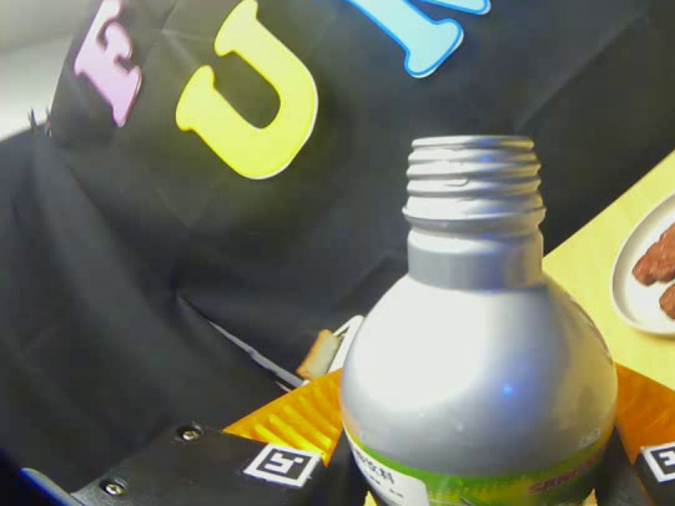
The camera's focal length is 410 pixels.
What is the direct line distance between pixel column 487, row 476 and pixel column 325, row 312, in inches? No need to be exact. The distance is about 33 inches.
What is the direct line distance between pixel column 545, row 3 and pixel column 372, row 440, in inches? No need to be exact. The distance is about 25 inches.
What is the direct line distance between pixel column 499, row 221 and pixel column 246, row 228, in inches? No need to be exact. The distance is about 32 inches.
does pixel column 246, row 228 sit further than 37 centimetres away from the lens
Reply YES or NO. YES
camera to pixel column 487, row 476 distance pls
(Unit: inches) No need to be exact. I'd estimate 3 inches.
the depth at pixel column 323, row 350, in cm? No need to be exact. Depth: 60 centimetres.
